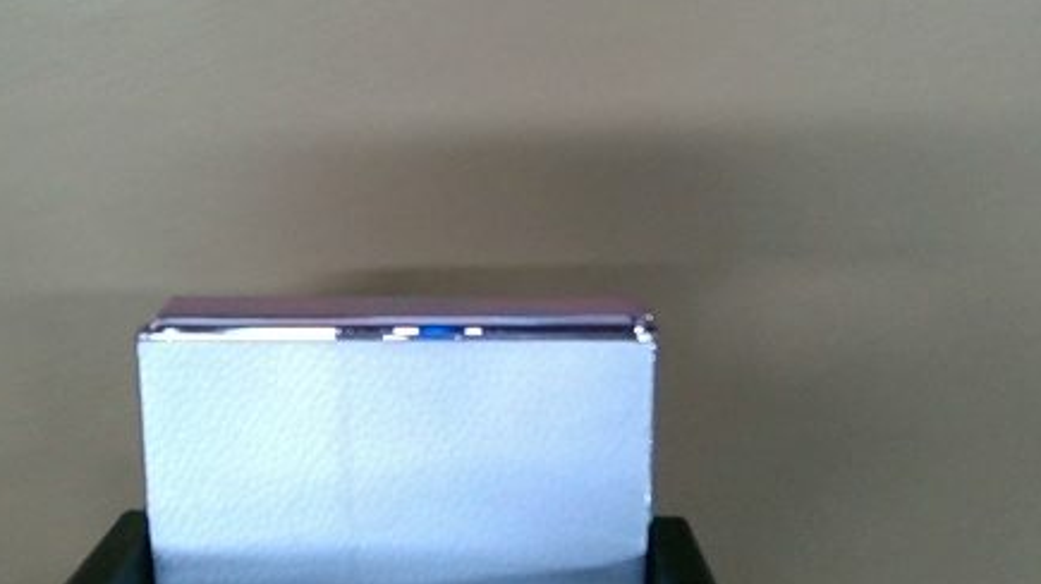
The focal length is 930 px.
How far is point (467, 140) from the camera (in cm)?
19.5
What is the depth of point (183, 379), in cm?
12.8
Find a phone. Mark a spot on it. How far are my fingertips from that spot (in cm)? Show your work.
Where the fingertips would meet: pixel (414, 551), depth ≈ 16.4 cm
Phone: pixel (398, 487), depth ≈ 13.0 cm
Forward = object depth − fingertip depth = 13.0 − 16.4 = -3.4 cm
Right of the fingertips ≈ 0.0 cm
Down from the fingertips ≈ -2.1 cm
Total distance = √(forward² + right² + down²) = √((-3.4)² + 0.0² + (-2.1)²) = 4.0 cm
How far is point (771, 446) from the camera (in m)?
0.210
